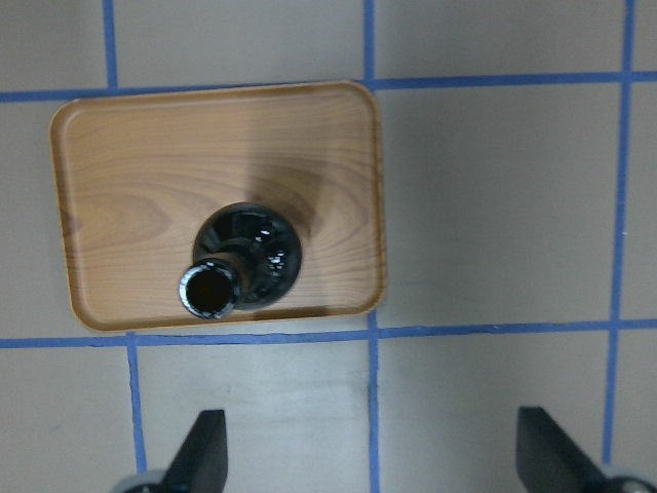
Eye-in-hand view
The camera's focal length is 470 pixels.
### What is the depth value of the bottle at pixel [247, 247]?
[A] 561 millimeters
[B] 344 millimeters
B

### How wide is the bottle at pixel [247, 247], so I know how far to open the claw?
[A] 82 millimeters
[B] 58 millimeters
A

